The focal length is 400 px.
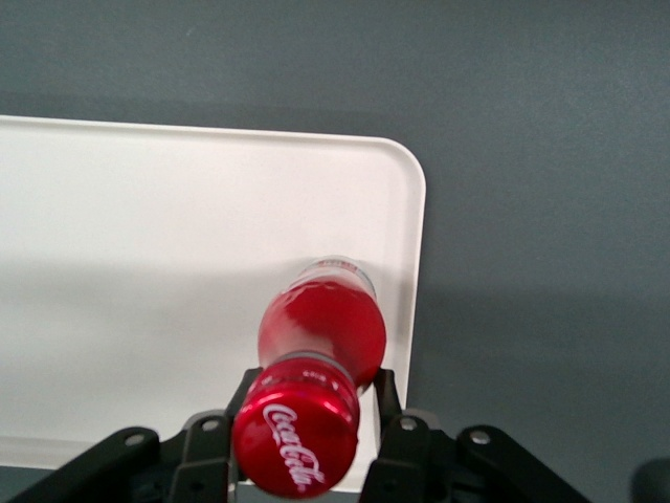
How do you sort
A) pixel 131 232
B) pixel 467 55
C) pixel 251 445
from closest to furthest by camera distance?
pixel 251 445 < pixel 467 55 < pixel 131 232

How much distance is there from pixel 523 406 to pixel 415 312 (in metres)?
0.12

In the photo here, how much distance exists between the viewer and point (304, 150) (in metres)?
0.29

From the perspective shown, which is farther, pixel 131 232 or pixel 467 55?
pixel 131 232

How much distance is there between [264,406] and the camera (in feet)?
0.31

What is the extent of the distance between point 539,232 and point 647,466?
0.21 meters

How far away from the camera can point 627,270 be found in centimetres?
29.7

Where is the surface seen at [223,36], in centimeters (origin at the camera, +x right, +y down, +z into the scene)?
(-8.2, -15.1, 28.0)

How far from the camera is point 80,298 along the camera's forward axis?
0.31m

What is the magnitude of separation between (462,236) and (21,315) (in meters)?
0.34

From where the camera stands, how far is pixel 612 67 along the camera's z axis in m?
0.28

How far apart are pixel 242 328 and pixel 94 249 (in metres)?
0.13

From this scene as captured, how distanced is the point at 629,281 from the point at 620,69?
152 millimetres

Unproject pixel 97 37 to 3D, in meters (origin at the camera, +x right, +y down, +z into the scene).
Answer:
(-0.171, -0.152, 0.282)

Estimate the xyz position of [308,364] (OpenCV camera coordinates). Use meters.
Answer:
(-0.008, 0.029, 0.104)

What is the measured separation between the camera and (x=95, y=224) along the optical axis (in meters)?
0.30

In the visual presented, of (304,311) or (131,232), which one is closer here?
(304,311)

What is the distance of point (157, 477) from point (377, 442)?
7.4 centimetres

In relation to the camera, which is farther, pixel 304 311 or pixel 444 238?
pixel 444 238

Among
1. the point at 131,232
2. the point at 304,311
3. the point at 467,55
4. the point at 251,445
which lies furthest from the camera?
the point at 131,232

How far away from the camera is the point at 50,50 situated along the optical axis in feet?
0.93

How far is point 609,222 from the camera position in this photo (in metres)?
0.29

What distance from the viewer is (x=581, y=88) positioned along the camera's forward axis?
0.920 ft
